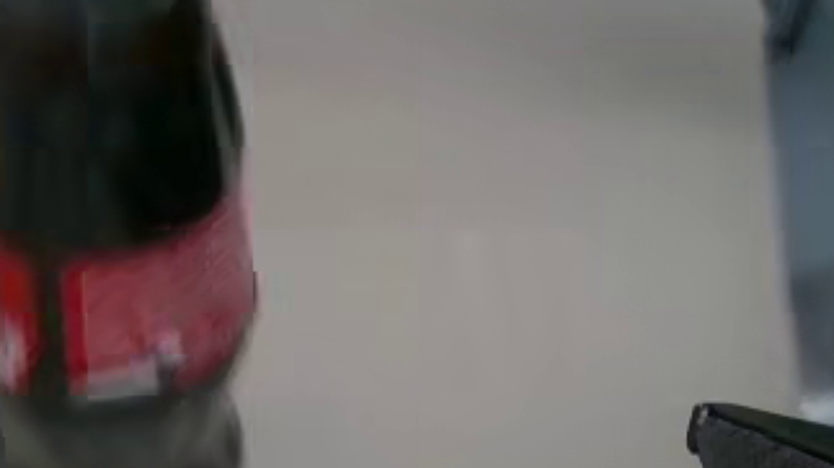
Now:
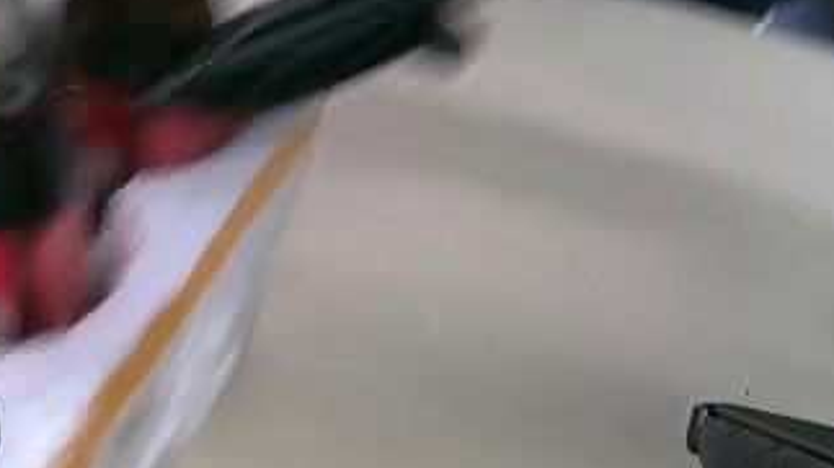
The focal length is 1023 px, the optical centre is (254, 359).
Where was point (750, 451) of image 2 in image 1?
on the gripper
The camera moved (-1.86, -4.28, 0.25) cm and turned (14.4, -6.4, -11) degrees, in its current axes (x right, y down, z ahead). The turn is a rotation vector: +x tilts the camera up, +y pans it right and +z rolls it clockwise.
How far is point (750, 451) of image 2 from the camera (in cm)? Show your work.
In image 1: it moves with the camera, so can't triangulate
Estimated depth: about 9.3 cm
